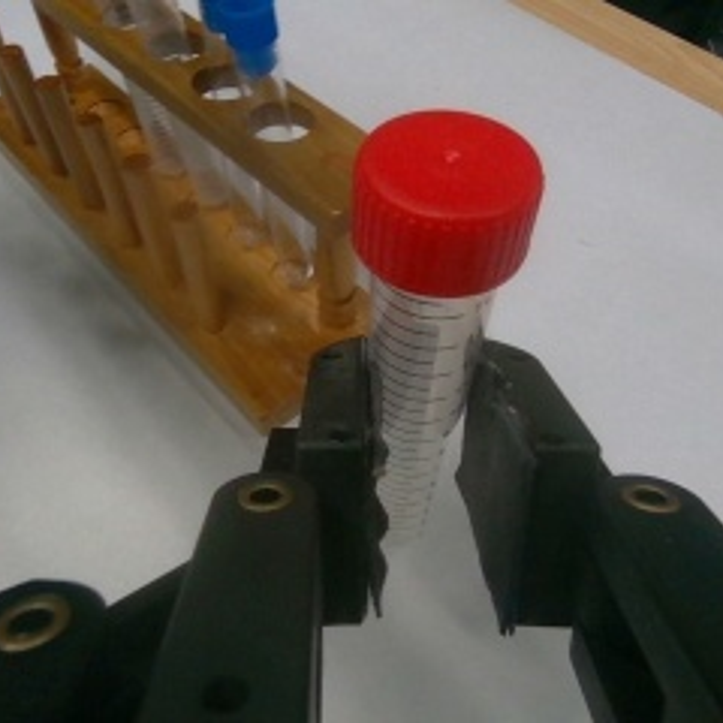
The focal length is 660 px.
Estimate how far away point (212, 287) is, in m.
0.230
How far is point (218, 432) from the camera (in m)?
0.238
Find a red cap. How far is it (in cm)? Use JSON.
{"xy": [447, 203], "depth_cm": 5.5}
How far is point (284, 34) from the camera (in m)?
0.406
